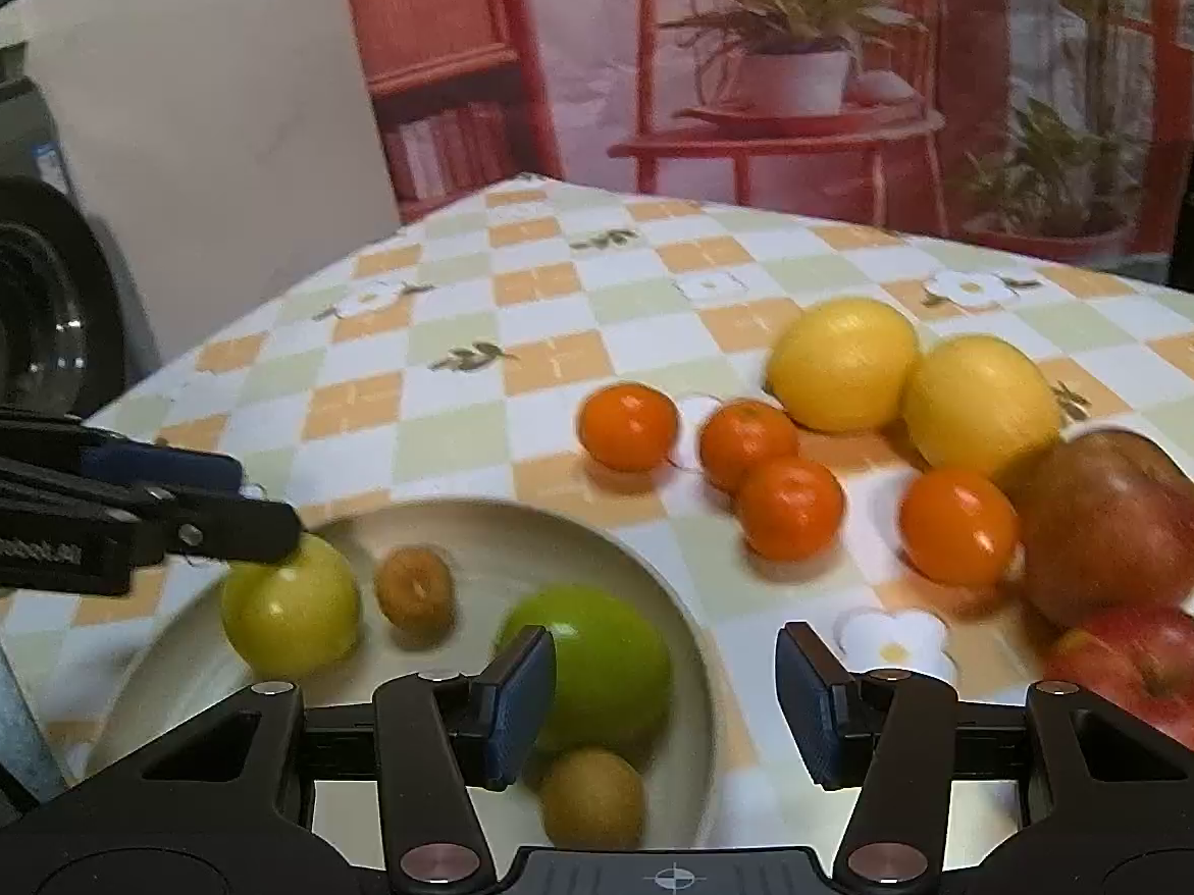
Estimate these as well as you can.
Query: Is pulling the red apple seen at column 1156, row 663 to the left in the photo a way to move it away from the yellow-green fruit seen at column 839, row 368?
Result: no
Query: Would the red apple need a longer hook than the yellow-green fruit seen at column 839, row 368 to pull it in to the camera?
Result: no
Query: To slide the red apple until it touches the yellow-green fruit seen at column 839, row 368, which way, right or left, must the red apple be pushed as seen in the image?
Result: left
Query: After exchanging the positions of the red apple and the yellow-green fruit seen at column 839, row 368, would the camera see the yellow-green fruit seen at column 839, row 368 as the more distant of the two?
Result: no
